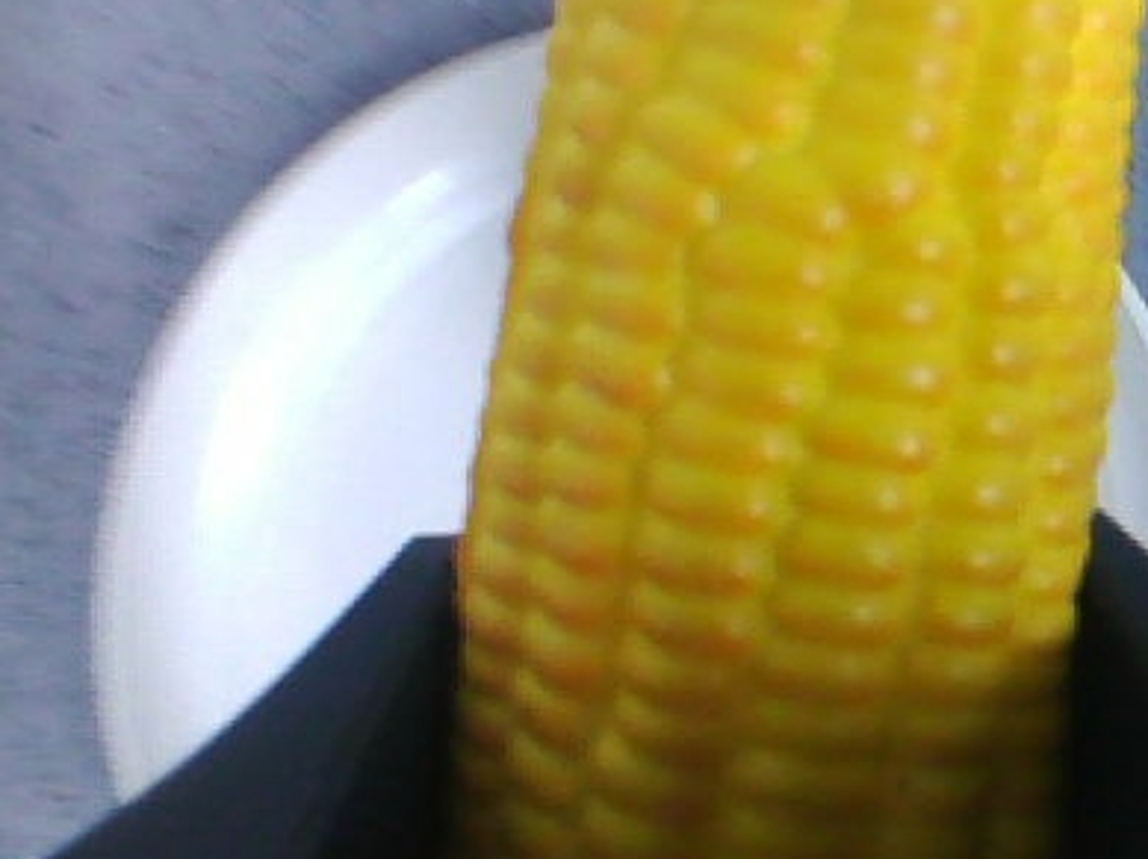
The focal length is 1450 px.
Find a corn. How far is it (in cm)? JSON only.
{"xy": [783, 482], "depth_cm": 9.2}
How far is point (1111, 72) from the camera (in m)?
0.101
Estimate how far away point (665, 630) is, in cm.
9.4
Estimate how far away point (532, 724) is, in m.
0.097
